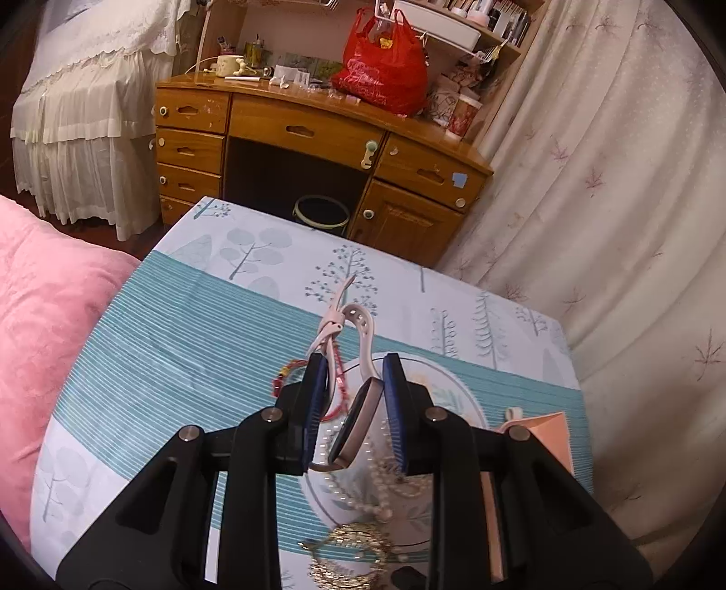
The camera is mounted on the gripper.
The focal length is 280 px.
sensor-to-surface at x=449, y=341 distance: 32.0 cm
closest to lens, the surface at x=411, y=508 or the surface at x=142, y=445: the surface at x=142, y=445
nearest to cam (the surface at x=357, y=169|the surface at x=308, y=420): the surface at x=308, y=420
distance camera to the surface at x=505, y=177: 69.3 cm
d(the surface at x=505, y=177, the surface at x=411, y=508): 82.8 cm
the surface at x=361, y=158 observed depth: 77.3 cm
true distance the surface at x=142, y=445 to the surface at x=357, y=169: 83.7 cm
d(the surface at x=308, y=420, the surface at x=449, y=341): 27.5 cm
